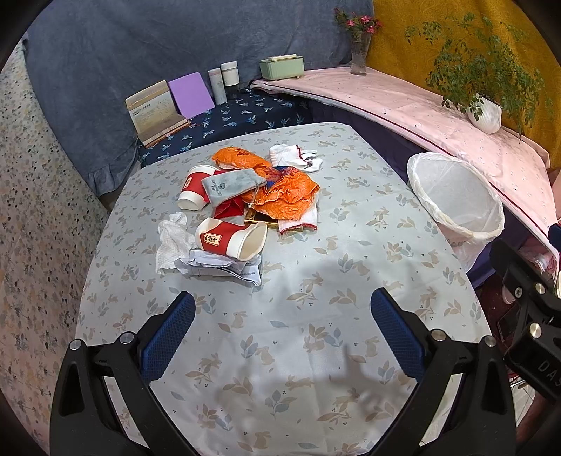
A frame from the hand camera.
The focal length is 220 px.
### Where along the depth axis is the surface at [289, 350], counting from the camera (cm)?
21.6

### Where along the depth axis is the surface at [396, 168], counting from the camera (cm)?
73.3

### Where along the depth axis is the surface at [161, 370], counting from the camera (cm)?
6.5

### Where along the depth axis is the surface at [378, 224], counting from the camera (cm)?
31.4

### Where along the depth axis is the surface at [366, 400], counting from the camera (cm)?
16.5

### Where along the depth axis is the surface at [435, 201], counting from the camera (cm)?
48.3

